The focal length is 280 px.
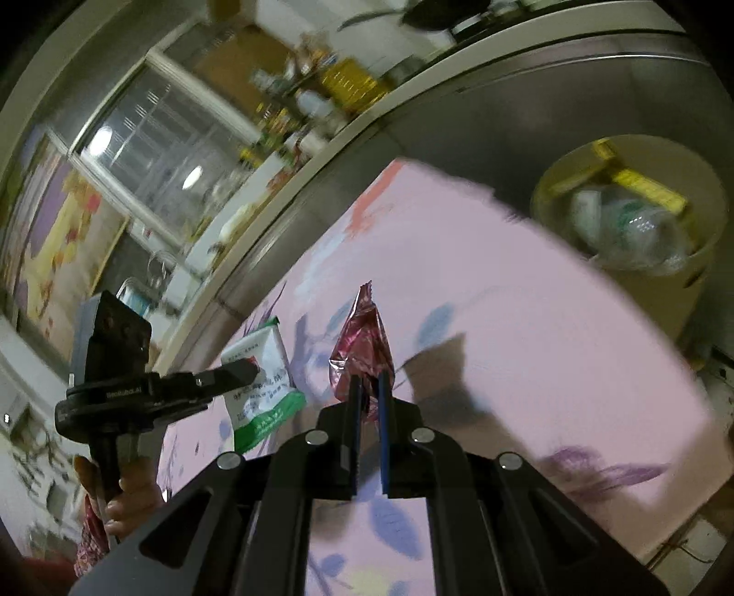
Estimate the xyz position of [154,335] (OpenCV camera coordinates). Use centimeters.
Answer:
(-110.0, 10.7, 114.6)

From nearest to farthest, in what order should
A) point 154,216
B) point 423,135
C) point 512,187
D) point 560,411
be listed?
point 560,411 → point 512,187 → point 423,135 → point 154,216

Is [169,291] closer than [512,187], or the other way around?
[512,187]

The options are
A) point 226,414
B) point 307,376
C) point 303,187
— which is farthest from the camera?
point 303,187

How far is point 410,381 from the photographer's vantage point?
0.629 ft

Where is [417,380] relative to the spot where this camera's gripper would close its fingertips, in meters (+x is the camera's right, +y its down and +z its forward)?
(0.032, 0.009, 0.058)

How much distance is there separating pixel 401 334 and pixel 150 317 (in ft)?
4.729

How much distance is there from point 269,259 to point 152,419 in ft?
2.173

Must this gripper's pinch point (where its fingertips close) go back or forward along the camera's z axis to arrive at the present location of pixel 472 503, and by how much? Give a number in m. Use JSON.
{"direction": "back", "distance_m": 0.080}

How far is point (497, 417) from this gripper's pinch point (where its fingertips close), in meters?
0.071

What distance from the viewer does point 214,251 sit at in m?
1.096

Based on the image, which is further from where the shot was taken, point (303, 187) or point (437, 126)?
point (303, 187)

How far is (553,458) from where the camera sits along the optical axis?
10.1cm

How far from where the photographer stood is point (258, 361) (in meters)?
0.184

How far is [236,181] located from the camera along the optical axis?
110.8cm

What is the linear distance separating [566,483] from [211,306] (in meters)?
0.875

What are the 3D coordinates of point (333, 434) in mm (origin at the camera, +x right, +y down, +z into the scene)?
(-11, 37, 82)

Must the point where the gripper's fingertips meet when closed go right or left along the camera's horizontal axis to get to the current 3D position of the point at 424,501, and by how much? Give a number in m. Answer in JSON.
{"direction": "right", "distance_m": 0.030}

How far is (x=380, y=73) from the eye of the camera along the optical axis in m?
0.813

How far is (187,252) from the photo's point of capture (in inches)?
44.14

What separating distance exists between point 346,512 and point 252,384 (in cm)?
11.3

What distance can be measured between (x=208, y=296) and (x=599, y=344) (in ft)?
2.850

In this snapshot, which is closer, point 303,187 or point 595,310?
point 595,310

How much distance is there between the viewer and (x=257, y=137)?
3.557 ft

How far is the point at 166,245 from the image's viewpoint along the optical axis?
3.568 ft

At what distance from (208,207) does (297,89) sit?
676mm

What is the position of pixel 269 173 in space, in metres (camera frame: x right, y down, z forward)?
(-0.444, -0.632, 1.099)
